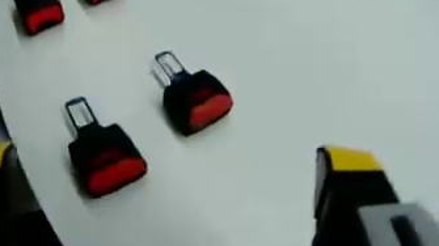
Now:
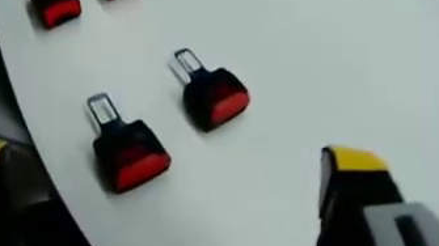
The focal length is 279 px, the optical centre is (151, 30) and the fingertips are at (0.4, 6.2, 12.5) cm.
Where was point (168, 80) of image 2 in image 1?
[149, 84]
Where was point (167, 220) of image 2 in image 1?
[144, 227]
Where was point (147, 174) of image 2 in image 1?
[123, 179]
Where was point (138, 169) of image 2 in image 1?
[113, 174]
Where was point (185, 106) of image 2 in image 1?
[165, 110]
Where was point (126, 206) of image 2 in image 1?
[103, 211]
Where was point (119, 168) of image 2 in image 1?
[94, 172]
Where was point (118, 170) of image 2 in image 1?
[93, 174]
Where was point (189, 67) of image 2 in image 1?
[170, 70]
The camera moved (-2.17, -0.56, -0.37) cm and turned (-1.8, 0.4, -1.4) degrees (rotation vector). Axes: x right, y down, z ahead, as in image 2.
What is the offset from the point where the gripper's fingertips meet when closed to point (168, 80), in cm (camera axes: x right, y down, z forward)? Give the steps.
Same point in image 1: (149, 84)
Lens distortion: small
Corrected for the turn = (149, 84) rotated by (1.8, -0.4, 1.4) degrees = (146, 75)
Disparity in x = 146 - 168 = -22 px
Pixels from centre = 146 - 151 = -5 px
Depth = (focal length * move right - pixels from centre * move ahead) / disparity = (279 * (-2.17) - (-5) * (-0.37)) / (-22) = (-605.43 - 1.85) / (-22) = -607.28 / (-22) = 27.6 cm
Right of the camera = (x - centre x) * depth / focal length = (168 - 151) * 27.6 / 279 = 1.7 cm
Down from the camera = (y - centre y) * depth / focal length = (80 - 30) * 27.6 / 279 = 4.9 cm
From the fingertips = (right, down, depth) - fingertips = (1.7, 4.9, 27.6) - (0.4, 6.2, 12.5) = (1.3, -1.3, 15.1) cm
Between the fingers? no
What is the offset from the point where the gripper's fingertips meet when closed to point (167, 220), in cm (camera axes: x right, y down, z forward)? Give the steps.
Same point in image 1: (144, 227)
Lens distortion: too large to triangulate
Estimated depth: about 17.9 cm
Right of the camera: about 1.2 cm
Down from the camera: about 14.8 cm
From the fingertips = (right, down, depth) - fingertips = (1.2, 14.8, 17.9) - (0.4, 6.2, 12.5) = (0.8, 8.6, 5.4) cm
Between the fingers? no
